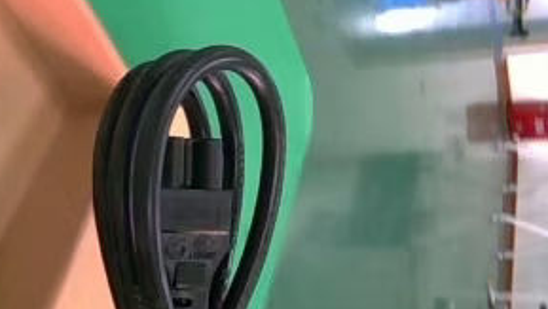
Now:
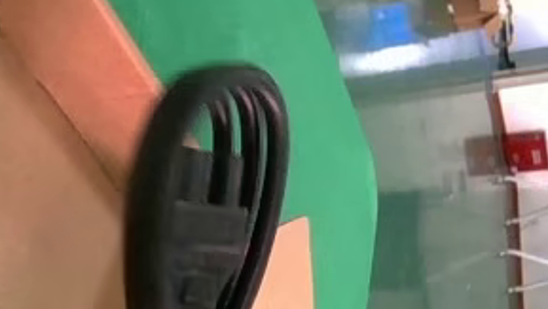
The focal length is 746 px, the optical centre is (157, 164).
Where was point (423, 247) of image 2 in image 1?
[414, 205]
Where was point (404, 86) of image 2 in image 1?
[408, 46]
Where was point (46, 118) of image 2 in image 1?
out of view
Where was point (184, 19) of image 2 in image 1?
out of view
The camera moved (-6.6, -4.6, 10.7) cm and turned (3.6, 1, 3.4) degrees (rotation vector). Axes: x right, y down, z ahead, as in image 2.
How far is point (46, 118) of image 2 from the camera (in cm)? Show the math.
Same point in image 1: out of view, so can't triangulate
Depth by eye ≈ 33.8 cm
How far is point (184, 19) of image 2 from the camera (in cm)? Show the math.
Same point in image 1: out of view, so can't triangulate
Depth by eye ≈ 47.7 cm
